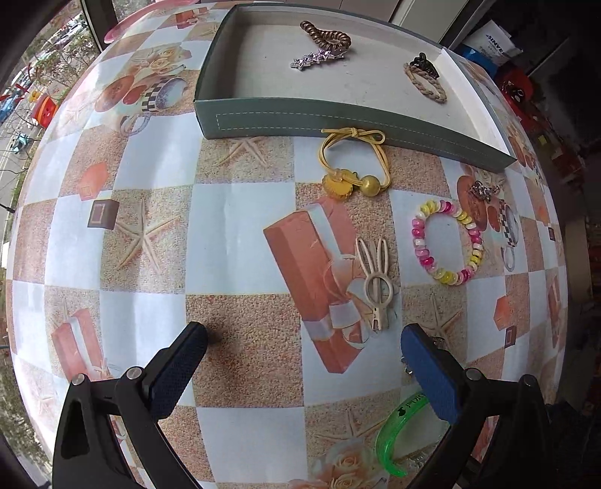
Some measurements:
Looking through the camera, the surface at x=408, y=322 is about 13.0 centimetres away.
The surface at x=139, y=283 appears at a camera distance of 10.8 centimetres.
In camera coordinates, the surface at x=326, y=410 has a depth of 11.3 centimetres.
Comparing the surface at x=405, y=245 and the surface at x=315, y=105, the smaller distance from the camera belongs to the surface at x=315, y=105.
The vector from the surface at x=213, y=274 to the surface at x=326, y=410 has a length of 10.1 centimetres.
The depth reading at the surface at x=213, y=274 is 11.8 centimetres.
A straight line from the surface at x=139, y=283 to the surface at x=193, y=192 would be 6.2 centimetres long.
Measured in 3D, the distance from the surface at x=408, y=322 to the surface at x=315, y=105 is 14.1 centimetres.
